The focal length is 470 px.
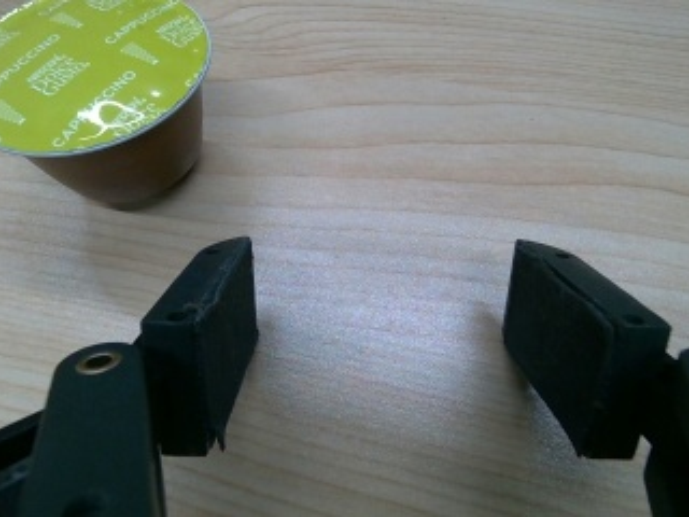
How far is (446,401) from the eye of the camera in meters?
0.100

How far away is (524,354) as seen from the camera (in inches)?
3.45

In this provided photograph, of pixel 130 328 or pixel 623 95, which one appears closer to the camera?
pixel 130 328

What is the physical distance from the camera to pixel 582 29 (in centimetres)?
16.1

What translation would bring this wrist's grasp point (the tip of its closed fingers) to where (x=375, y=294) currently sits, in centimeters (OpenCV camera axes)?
(-0.1, 0.2, 0.0)

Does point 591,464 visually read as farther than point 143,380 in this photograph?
Yes

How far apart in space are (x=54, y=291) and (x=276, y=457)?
0.219 ft

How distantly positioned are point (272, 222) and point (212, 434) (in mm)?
63

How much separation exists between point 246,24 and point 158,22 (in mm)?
64

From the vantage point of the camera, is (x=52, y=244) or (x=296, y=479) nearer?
(x=296, y=479)

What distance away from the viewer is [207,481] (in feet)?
0.301

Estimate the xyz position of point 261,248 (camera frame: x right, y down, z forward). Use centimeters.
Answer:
(-2.1, -0.2, 11.8)

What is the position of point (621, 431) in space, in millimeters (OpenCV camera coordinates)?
(41, 26, 69)

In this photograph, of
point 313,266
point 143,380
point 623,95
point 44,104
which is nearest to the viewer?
point 143,380

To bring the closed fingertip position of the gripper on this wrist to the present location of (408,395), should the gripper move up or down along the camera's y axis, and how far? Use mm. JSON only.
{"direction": "down", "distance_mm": 23}

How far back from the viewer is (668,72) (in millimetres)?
151

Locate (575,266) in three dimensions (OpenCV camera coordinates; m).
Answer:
(0.040, 0.001, 0.081)

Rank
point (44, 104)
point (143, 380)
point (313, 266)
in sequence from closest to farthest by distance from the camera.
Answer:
point (143, 380), point (44, 104), point (313, 266)

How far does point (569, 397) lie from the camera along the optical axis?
2.91 inches

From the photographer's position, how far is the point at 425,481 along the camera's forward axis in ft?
0.303

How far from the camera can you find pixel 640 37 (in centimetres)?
15.9

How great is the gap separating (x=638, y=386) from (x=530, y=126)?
0.094m

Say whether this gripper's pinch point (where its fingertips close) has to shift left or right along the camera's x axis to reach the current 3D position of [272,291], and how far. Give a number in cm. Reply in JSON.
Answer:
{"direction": "left", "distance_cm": 2.6}

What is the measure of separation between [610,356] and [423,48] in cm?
12.4

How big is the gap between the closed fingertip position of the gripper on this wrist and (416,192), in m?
0.030

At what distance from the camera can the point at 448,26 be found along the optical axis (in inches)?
6.33

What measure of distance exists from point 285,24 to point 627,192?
4.76 inches
